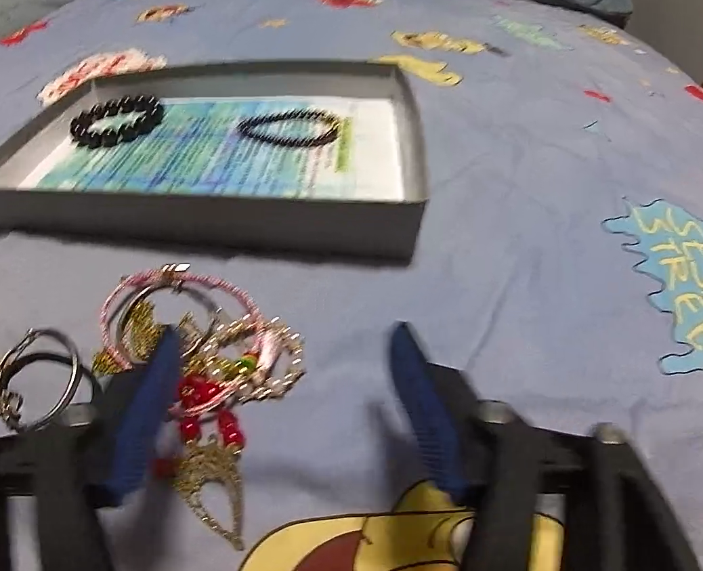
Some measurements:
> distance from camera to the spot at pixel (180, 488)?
About 12.1 centimetres.
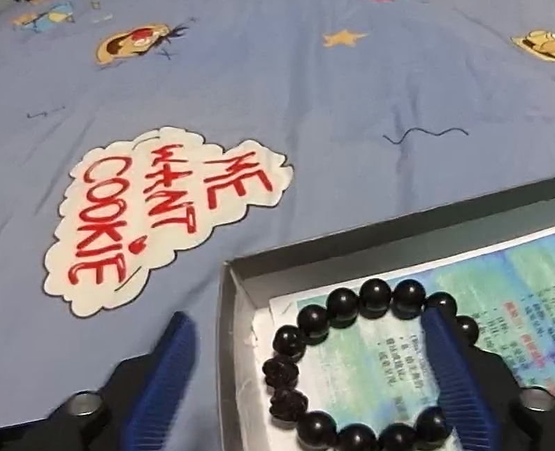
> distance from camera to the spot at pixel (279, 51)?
About 39.4 centimetres.
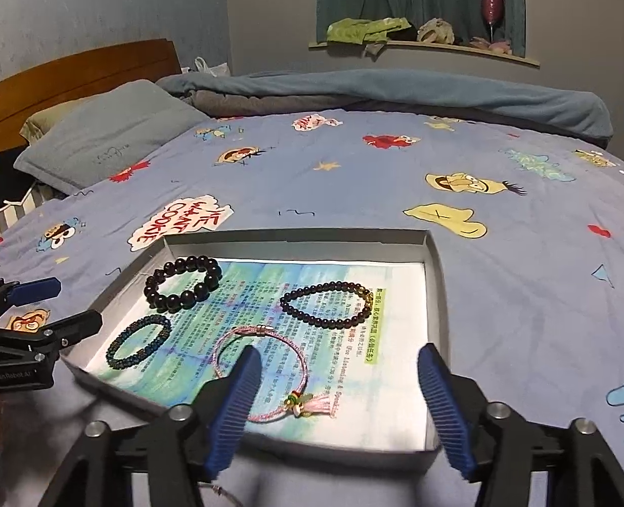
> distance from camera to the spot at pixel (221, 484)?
About 13.2 centimetres.
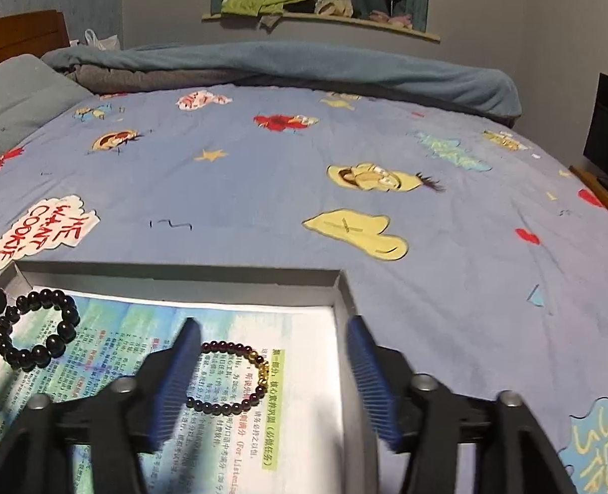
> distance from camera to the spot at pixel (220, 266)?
About 19.7 centimetres.
